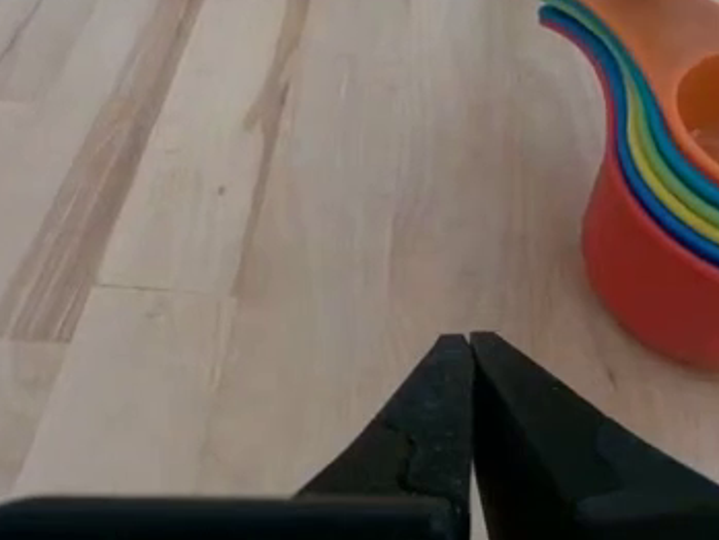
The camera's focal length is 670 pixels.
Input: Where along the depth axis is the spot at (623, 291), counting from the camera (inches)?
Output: 7.6 in
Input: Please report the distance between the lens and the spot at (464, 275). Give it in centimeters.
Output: 21.8 cm
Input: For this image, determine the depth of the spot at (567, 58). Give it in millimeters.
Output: 281 mm
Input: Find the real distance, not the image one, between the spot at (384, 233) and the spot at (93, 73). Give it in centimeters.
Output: 14.3 cm
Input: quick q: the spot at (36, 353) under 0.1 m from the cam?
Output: No
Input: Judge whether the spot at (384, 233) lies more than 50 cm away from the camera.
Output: No
